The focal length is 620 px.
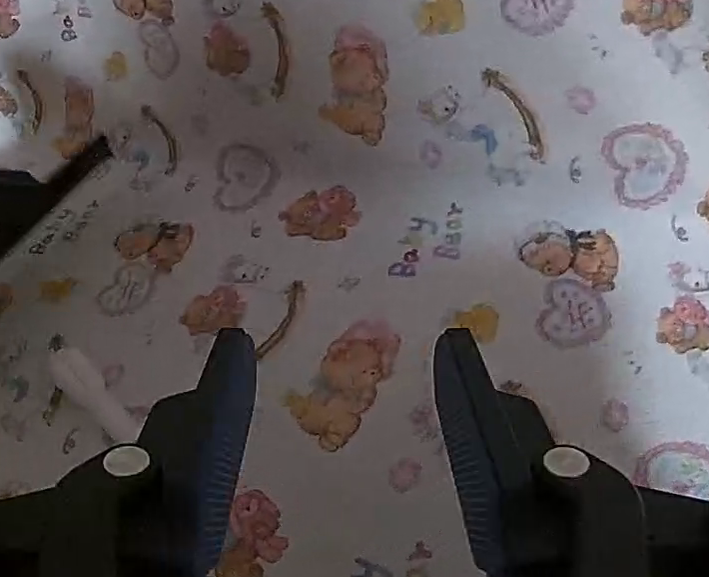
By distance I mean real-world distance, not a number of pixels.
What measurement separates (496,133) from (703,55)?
0.08m

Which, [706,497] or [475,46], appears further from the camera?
[475,46]

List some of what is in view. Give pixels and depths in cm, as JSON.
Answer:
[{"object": "small white rolled paper scrap", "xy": [88, 382], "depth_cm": 21.0}, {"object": "wrapper", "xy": [43, 202], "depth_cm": 23.9}]

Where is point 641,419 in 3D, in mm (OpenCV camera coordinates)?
(87, 43, 171)

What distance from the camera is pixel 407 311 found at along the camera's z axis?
21.3cm

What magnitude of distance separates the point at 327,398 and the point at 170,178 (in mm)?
143

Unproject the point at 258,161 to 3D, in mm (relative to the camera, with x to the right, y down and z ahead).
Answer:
(-43, -56, 268)

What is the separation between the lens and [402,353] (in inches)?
7.96

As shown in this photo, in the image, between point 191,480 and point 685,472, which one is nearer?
point 191,480

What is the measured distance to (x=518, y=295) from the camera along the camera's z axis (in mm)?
209

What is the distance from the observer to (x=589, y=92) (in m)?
0.19

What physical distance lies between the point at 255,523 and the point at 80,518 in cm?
11.2

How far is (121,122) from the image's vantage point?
289 mm

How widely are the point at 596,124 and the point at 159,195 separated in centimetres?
19.2

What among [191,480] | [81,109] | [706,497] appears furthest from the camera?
[81,109]

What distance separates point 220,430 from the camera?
0.09 m

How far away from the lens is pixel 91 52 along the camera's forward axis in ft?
0.90

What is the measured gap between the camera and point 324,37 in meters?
0.22
